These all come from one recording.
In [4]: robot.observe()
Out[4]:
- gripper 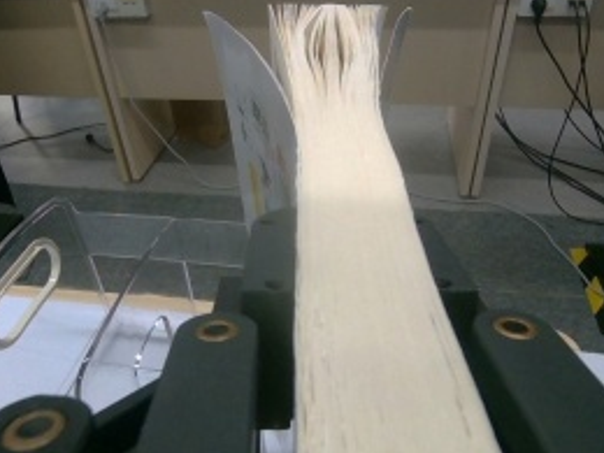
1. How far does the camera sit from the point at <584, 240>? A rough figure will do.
1.5 m
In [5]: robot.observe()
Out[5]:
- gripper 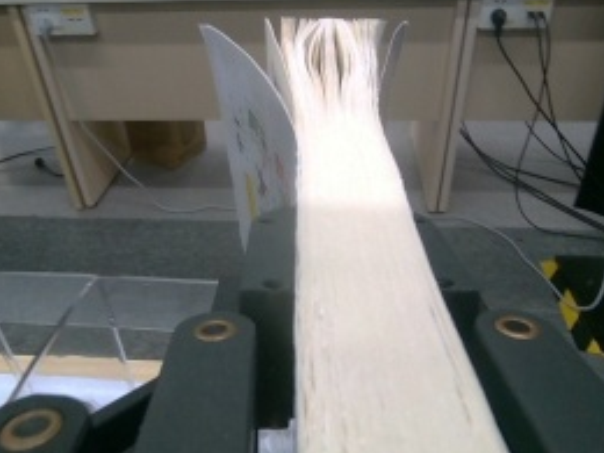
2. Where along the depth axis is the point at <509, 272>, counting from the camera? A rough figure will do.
1.4 m
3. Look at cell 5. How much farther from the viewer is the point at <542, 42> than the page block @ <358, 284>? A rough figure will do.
1.2 m
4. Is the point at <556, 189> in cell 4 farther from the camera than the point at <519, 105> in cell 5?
yes
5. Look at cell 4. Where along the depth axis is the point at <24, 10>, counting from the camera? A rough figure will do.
1.5 m
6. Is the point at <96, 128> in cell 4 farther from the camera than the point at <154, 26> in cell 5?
yes
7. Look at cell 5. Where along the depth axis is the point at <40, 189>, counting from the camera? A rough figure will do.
1.8 m
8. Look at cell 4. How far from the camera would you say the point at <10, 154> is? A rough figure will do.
2.0 m
